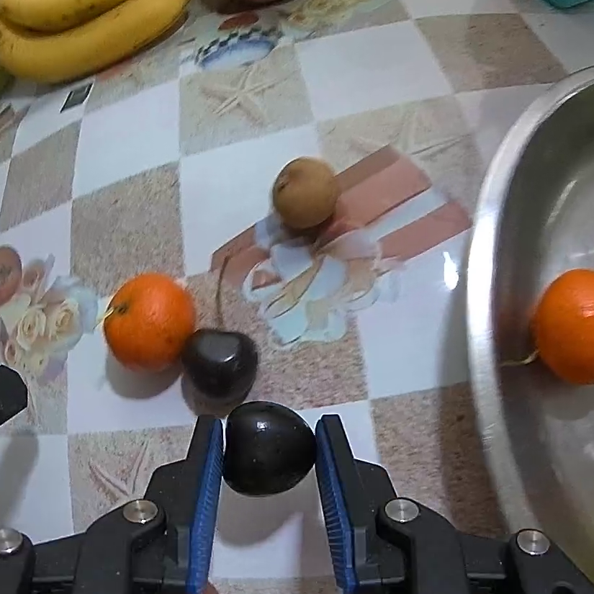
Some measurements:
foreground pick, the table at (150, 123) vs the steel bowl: the steel bowl
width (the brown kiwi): 24 millimetres
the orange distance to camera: 150 millimetres
